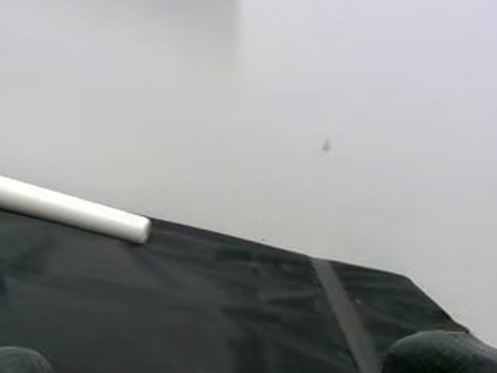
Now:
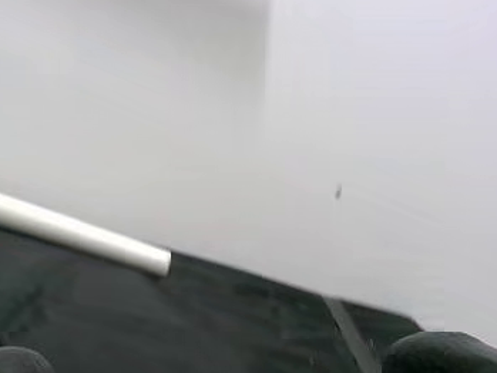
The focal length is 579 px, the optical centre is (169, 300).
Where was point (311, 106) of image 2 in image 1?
[287, 59]
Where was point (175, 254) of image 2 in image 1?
[154, 220]
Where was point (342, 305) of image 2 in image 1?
[329, 265]
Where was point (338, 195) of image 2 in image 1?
[325, 150]
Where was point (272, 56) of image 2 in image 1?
[244, 8]
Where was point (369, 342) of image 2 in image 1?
[354, 301]
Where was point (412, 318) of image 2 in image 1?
[405, 276]
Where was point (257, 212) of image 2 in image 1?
[238, 174]
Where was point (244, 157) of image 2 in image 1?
[221, 117]
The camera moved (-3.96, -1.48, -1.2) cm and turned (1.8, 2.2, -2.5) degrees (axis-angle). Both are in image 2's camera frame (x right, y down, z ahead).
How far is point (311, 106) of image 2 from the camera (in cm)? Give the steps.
Same point in image 1: (287, 59)
Lens distortion: small
With the camera's turn undone = (287, 59) rotated by (-1.8, -2.2, 2.5) degrees = (272, 86)
Shift in x = 272 - 311 = -39 px
Pixels from centre = 272 - 169 = 103 px
Depth = (focal length × move right - pixels from centre × move ahead) / shift = (579 × (-3.96) - 103 × (-1.2)) / (-39) = (-2292.84 - (-123.6)) / (-39) = -2169.24 / (-39) = 55.6 cm
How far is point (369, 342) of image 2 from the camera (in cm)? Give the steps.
Same point in image 1: (354, 301)
Lens distortion: small
With the camera's turn undone = (354, 301) rotated by (-1.8, -2.2, 2.5) degrees = (329, 327)
Shift in x = 329 - 369 = -40 px
Pixels from centre = 329 - 169 = 160 px
Depth = (focal length × move right - pixels from centre × move ahead) / shift = (579 × (-3.96) - 160 × (-1.2)) / (-40) = (-2292.84 - (-192)) / (-40) = -2100.84 / (-40) = 52.5 cm
